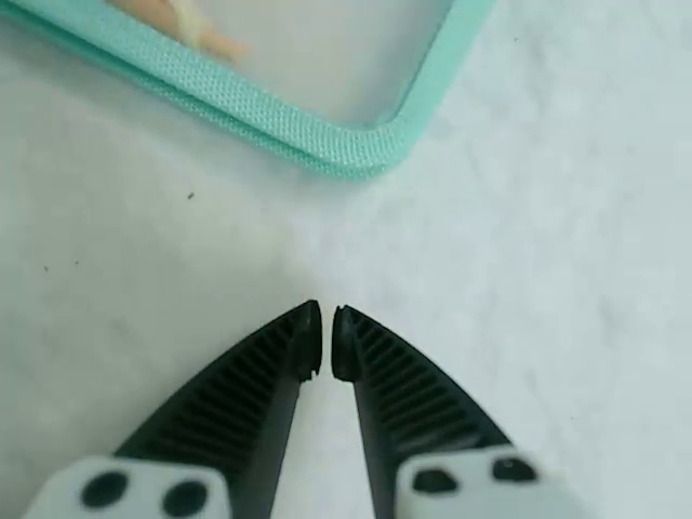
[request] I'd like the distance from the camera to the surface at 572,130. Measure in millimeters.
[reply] Around 190 mm.
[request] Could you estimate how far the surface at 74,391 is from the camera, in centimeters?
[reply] It's about 14.9 cm away.
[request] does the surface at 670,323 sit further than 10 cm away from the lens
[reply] Yes
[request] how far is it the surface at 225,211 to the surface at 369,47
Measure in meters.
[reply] It's about 0.075 m.
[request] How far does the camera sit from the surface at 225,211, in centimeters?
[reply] It's 15.8 cm away.
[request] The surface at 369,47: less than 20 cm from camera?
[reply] Yes
